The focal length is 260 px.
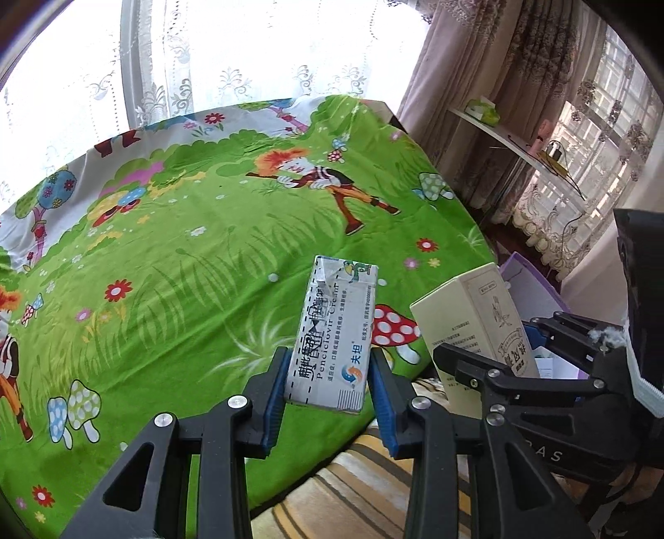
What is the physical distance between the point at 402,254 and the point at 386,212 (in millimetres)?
86

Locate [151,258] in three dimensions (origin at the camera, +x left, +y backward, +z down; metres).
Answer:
(0.214, -0.256, -0.035)

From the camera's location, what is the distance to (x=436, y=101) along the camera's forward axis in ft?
2.268

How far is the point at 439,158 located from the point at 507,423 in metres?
1.303

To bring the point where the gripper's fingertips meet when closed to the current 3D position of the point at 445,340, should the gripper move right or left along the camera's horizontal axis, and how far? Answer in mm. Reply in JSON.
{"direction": "right", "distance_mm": 73}

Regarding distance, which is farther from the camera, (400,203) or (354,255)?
(400,203)

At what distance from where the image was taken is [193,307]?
0.231m

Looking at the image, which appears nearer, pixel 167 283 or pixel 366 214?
pixel 167 283

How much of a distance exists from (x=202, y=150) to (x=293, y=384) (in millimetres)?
489

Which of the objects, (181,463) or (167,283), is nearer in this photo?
(181,463)

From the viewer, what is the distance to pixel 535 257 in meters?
1.316

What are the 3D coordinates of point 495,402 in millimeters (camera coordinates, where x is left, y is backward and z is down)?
(-75, -88, 52)

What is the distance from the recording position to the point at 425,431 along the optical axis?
64 millimetres

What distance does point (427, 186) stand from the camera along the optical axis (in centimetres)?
38.8

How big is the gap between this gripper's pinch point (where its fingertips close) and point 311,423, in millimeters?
98

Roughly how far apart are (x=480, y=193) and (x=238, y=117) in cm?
153.6

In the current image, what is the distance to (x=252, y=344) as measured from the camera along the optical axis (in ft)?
0.726

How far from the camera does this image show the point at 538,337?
12.8 centimetres

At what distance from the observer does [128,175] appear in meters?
0.345

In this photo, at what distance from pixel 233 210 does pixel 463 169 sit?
1.624m

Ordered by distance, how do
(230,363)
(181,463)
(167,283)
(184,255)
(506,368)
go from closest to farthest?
(181,463) < (506,368) < (230,363) < (167,283) < (184,255)

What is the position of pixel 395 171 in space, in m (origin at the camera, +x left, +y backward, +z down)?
(-0.118, -0.403, -0.201)

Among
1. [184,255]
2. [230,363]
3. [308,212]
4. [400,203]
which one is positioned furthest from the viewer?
[400,203]

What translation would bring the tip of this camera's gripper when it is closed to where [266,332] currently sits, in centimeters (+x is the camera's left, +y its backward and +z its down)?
(5.7, -10.0, 0.7)

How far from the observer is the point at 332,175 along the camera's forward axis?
40.6cm

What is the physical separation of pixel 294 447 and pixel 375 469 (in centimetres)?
6.9

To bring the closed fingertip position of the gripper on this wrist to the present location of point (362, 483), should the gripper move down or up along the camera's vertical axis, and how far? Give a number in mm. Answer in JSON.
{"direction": "down", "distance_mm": 96}
